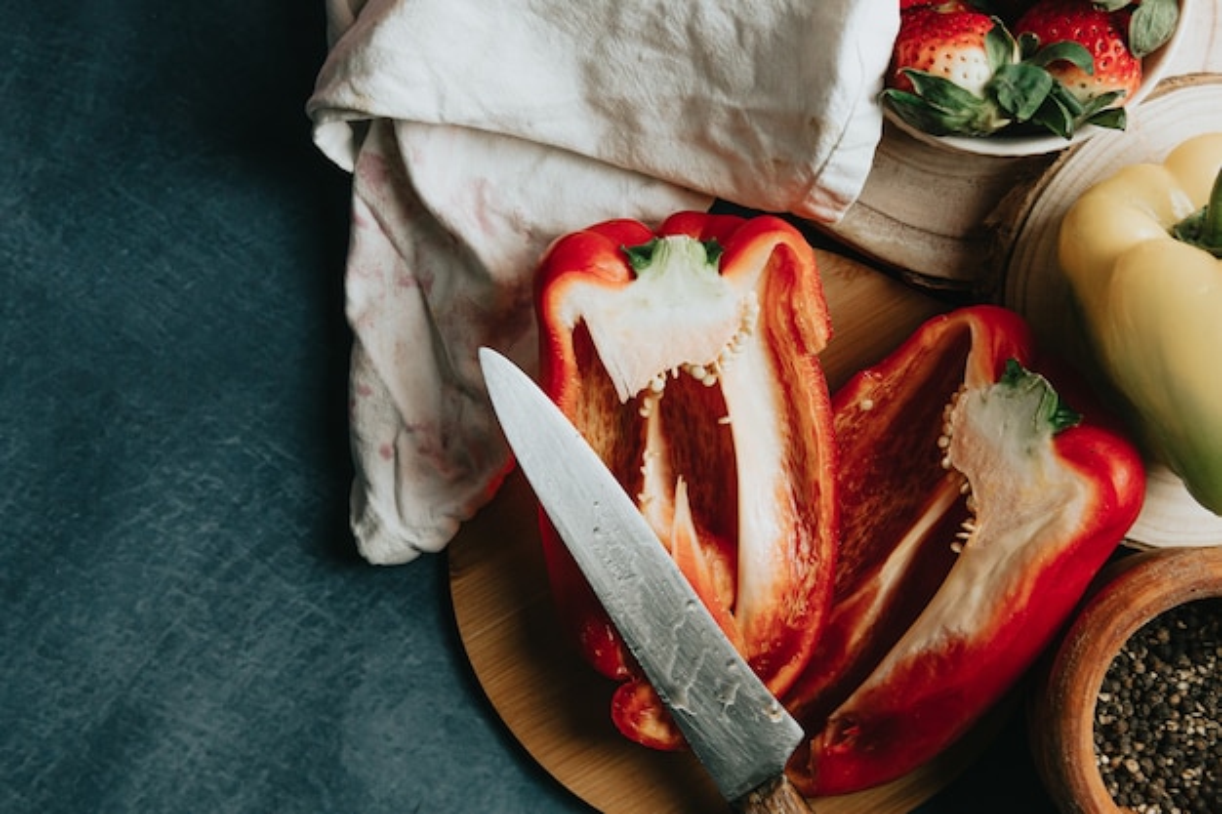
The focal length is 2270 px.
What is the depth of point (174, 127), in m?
0.607
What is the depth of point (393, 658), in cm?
60.2
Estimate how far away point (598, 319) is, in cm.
54.7
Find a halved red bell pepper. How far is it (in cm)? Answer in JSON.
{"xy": [699, 428], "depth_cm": 57.9}
